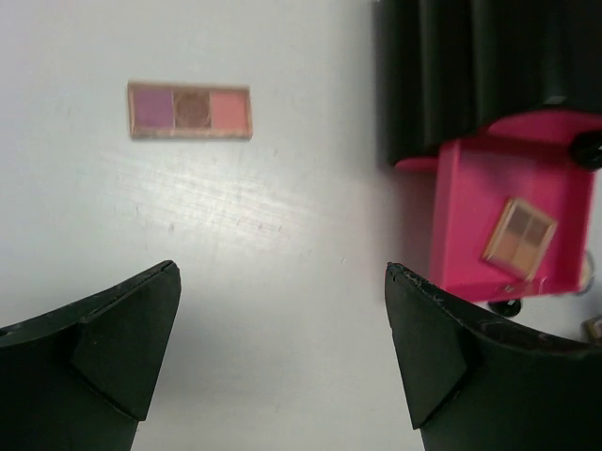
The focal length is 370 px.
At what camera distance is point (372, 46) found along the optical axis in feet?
1.30

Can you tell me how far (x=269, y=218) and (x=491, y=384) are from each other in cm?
29.2

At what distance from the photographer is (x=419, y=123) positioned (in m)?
0.33

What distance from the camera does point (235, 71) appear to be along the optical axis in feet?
1.14

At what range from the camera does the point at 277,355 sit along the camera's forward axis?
0.34 meters

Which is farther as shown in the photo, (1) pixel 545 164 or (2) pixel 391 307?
(1) pixel 545 164

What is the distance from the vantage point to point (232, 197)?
0.34 meters

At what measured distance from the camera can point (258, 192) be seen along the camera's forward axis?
1.143ft

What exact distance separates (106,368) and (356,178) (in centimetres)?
32.2

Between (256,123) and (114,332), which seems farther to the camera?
(256,123)

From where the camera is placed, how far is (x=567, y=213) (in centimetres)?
37.2

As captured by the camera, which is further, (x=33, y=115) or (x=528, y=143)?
(x=528, y=143)

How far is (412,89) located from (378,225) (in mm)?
136

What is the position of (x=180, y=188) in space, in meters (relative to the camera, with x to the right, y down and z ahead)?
(-0.101, -0.036, 0.326)

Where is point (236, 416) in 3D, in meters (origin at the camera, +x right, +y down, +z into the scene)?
(-0.051, 0.168, 0.329)

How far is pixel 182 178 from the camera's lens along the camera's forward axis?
0.33 metres

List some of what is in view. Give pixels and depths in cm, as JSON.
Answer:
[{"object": "three-colour palette", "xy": [190, 111], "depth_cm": 32.6}, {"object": "small square palette", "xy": [519, 240], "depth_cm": 36.4}]

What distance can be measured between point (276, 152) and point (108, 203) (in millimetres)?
155
